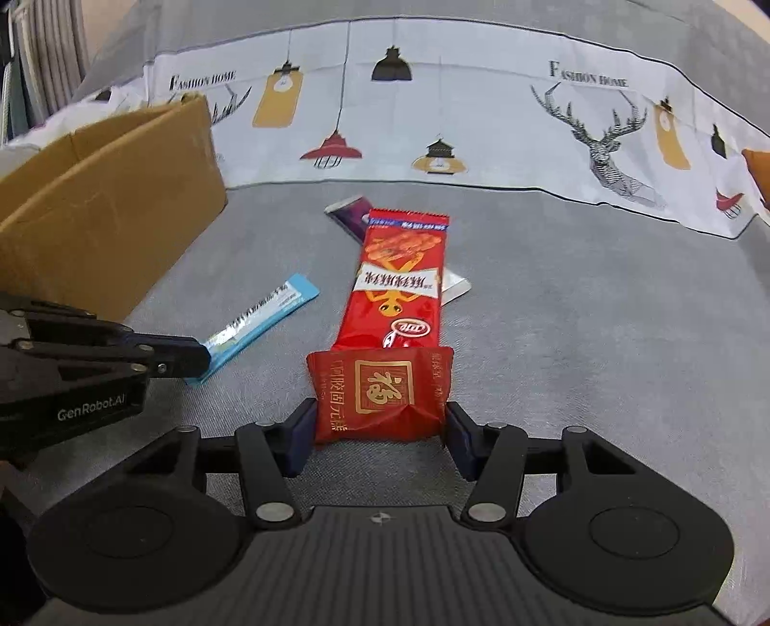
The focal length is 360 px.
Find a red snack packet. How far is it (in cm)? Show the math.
Location: (391, 394)
Edges: (316, 396), (448, 393)
Size in pixels = √((448 - 316)² + (396 - 393)²) = 132 px
True size ≈ 5.5 cm
Depth = focal length · true size / size in pixels = 360 · 5.5 / 132 = 15.0 cm
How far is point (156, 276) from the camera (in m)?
0.277
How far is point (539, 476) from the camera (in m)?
0.136
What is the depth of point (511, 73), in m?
0.395
